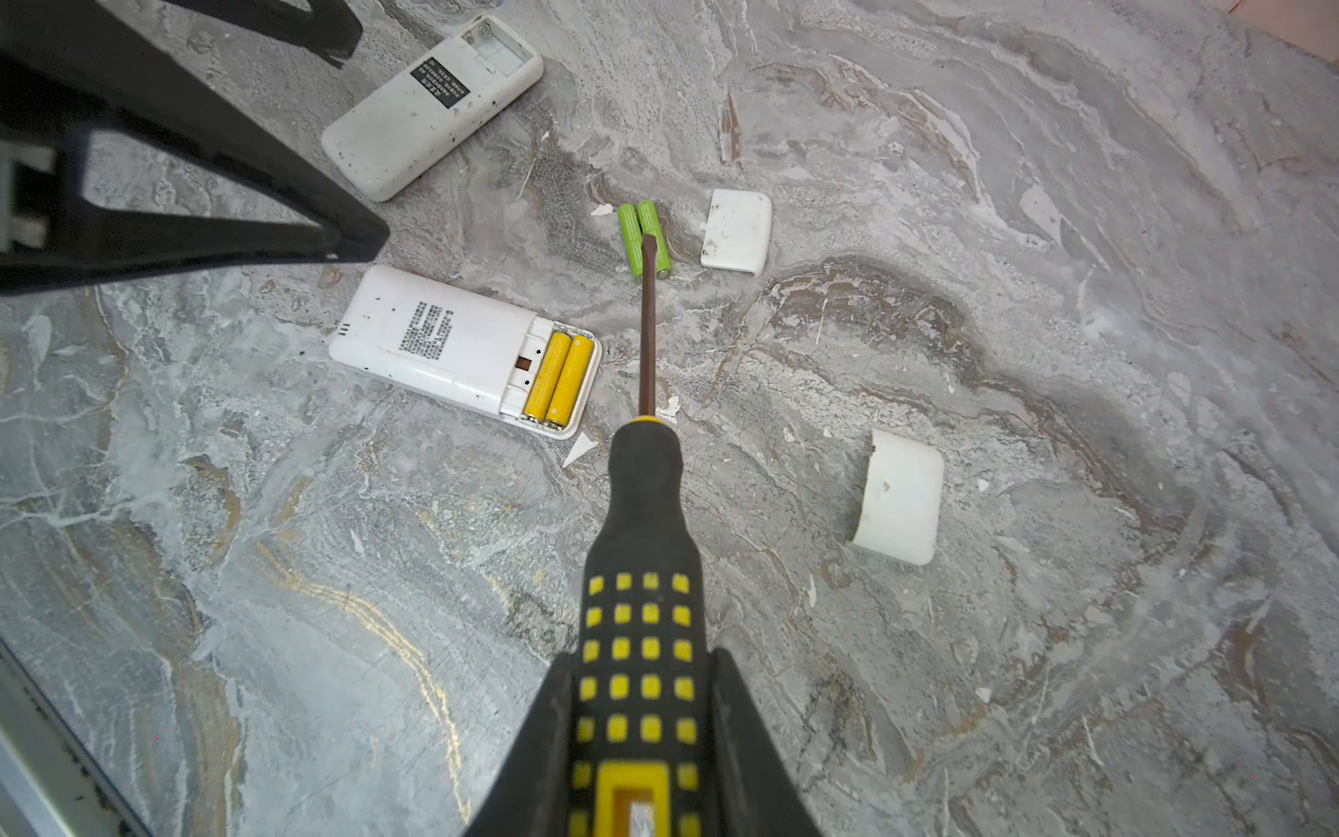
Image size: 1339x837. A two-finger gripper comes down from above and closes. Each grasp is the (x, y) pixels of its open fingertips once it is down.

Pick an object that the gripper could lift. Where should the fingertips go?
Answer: [[835, 476], [955, 518]]

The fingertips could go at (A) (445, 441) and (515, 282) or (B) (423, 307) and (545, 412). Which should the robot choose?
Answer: A

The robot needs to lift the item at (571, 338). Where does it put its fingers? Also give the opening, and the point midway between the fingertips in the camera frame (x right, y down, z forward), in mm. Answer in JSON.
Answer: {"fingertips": [[441, 427], [500, 289]], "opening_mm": 76, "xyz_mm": [-84, -26, 242]}

